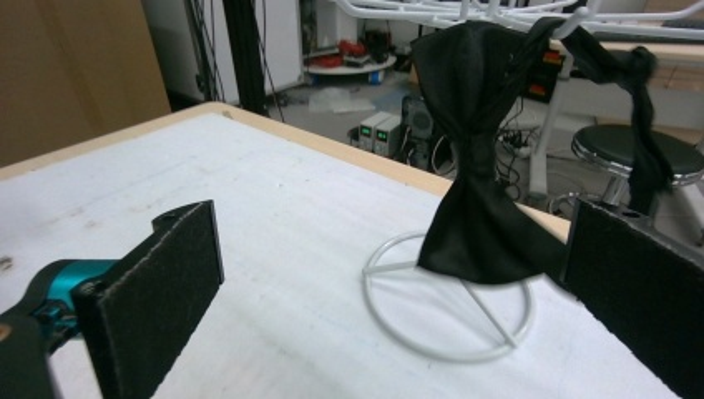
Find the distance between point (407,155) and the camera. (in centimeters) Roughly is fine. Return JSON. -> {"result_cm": 176}
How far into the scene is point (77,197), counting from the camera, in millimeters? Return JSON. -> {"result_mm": 412}
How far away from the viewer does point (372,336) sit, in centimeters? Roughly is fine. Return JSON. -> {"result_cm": 26}
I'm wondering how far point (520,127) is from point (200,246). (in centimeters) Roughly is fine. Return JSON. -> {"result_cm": 231}
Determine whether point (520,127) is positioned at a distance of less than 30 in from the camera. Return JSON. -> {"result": false}
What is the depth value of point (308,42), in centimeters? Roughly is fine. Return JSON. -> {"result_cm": 296}
